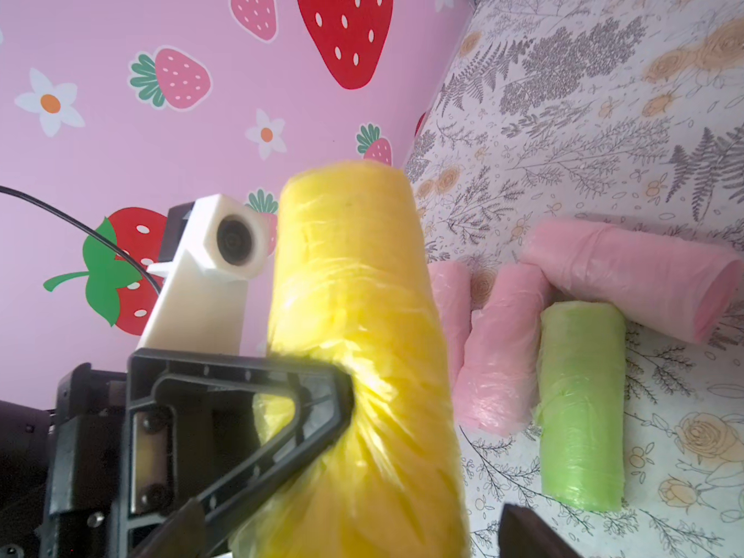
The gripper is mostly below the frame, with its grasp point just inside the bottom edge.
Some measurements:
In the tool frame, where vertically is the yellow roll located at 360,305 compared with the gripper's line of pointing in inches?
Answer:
1.8 in up
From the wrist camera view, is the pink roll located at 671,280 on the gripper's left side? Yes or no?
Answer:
No
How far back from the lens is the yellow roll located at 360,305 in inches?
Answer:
~4.1 in
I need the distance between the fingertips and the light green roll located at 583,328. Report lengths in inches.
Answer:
~10.1 in
